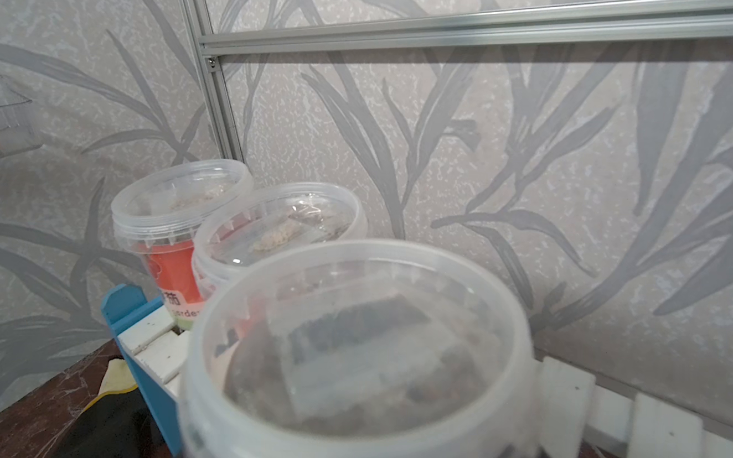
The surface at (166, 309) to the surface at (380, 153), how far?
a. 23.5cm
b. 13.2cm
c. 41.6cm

c. 41.6cm

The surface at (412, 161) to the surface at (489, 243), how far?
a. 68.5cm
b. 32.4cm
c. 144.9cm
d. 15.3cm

d. 15.3cm

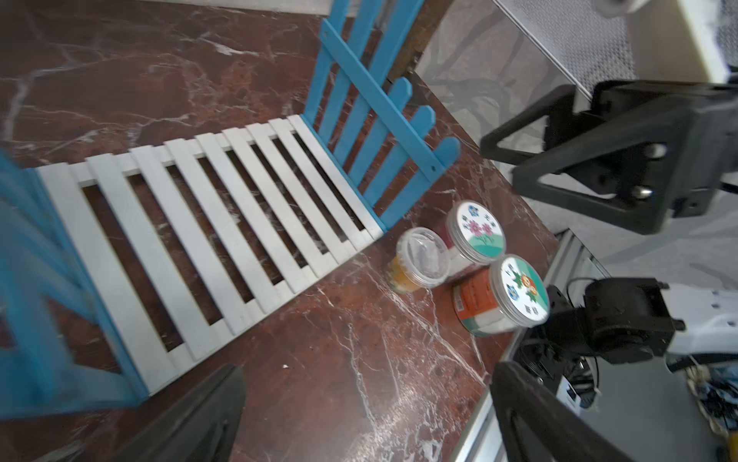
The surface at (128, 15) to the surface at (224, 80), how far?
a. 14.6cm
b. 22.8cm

a. 14.6cm

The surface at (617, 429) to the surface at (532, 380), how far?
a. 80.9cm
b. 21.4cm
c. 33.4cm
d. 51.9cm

d. 51.9cm

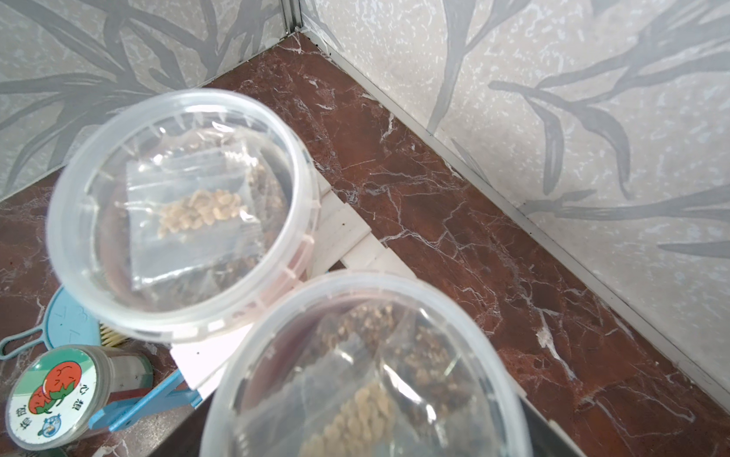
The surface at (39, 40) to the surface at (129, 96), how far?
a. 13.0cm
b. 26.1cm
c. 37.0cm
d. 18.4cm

a. 13.0cm

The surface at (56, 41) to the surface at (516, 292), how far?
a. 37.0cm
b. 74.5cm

b. 74.5cm

